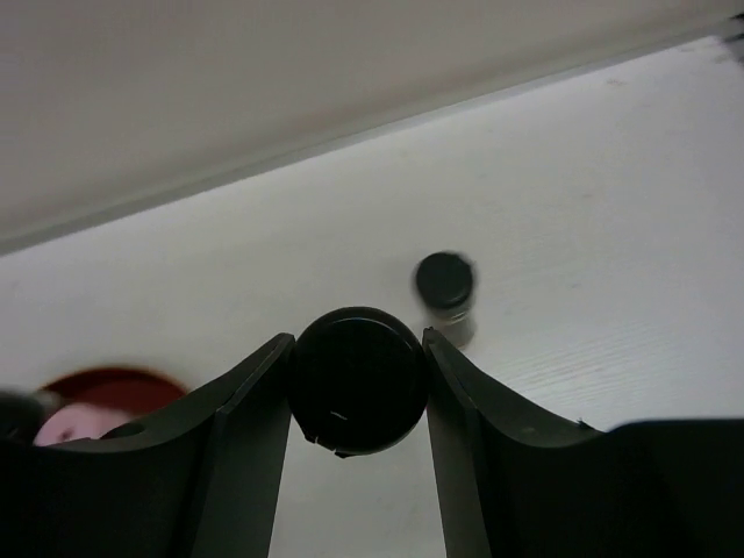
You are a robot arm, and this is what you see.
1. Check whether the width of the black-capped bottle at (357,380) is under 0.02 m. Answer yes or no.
No.
